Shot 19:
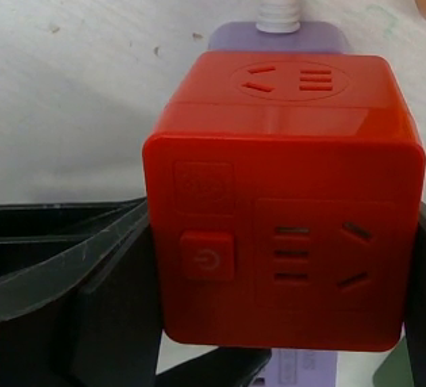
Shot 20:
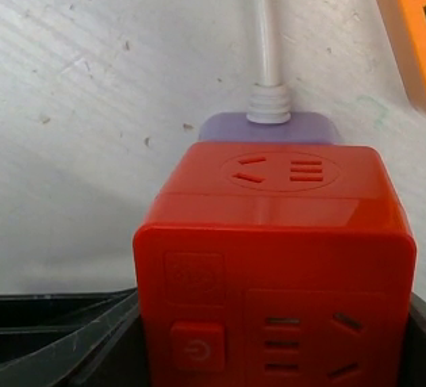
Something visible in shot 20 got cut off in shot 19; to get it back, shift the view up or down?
up

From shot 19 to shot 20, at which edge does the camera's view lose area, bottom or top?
bottom

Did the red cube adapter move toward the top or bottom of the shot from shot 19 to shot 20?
bottom

